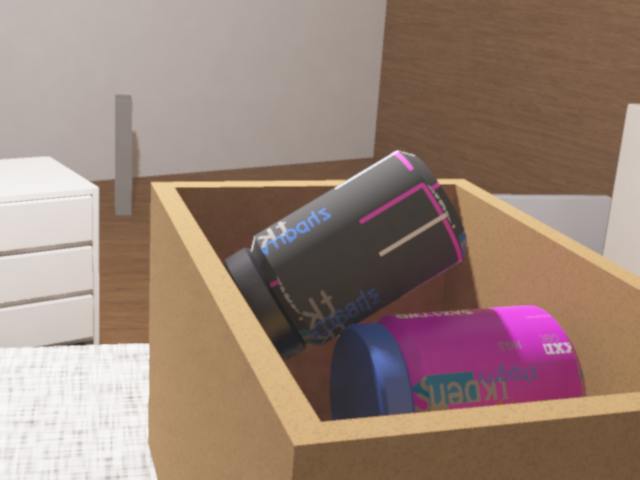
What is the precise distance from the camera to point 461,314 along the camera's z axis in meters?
0.432

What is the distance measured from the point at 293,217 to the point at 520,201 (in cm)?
273.9

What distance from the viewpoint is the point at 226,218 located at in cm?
54.0

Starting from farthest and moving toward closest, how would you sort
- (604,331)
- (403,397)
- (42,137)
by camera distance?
(42,137) → (604,331) → (403,397)

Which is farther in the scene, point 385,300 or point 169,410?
point 169,410

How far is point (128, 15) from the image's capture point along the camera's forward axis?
3.715 metres

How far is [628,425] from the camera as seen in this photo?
29.7 centimetres

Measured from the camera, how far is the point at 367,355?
0.406m

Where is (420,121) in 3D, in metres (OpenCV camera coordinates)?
(0.472, -0.557, 4.324)

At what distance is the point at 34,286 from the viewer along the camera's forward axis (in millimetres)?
1729

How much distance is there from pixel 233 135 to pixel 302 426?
12.915 ft

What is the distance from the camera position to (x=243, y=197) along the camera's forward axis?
53.9 centimetres

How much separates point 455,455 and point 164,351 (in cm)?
25.4

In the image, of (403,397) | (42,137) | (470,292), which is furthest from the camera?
(42,137)

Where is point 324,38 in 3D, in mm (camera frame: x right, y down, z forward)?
(21, -938, 4283)

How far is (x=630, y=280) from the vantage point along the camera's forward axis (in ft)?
1.380

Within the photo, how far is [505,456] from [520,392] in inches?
4.93

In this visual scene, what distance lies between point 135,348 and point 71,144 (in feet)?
10.414

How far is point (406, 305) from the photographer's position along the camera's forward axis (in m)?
0.595

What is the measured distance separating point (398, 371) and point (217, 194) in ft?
0.607

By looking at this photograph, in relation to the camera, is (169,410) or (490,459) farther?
(169,410)

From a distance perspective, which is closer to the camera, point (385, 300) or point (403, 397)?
point (403, 397)

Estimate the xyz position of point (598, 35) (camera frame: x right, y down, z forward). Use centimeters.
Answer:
(104.1, -76.4, 344.1)
